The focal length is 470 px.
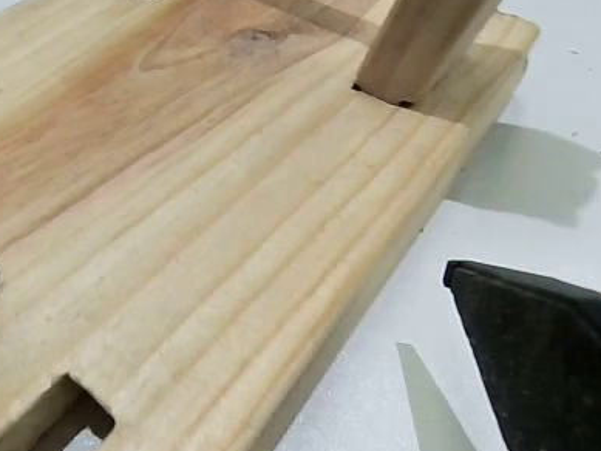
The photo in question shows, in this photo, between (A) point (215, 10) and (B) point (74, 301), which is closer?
(B) point (74, 301)

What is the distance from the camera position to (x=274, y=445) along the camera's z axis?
9.5 centimetres

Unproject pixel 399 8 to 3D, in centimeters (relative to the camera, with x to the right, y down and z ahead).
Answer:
(2.5, -5.7, 13.1)

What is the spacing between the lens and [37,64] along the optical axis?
0.467 feet

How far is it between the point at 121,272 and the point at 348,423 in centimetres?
6.0

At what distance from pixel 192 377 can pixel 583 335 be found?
6.3 cm

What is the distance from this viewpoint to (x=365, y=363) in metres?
0.11

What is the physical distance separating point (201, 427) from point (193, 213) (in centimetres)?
5.1

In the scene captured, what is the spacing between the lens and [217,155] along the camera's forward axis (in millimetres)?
126

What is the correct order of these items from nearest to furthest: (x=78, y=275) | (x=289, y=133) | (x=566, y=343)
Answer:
(x=566, y=343)
(x=78, y=275)
(x=289, y=133)

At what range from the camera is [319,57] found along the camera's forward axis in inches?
6.22

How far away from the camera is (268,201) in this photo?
4.65 inches

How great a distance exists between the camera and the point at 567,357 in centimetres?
7.2

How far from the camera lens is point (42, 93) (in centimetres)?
13.4

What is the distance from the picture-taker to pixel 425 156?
134 mm

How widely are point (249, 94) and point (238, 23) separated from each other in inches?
1.56

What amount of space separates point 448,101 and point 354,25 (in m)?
0.05

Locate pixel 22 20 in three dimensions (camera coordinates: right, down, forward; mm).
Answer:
(-98, -73, 156)

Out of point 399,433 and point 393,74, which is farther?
point 393,74

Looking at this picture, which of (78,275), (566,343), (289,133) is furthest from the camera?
(289,133)

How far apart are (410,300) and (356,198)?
0.096 feet

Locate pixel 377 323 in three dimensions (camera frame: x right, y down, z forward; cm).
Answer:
(1.8, 2.4, 11.9)

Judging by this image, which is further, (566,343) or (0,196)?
(0,196)
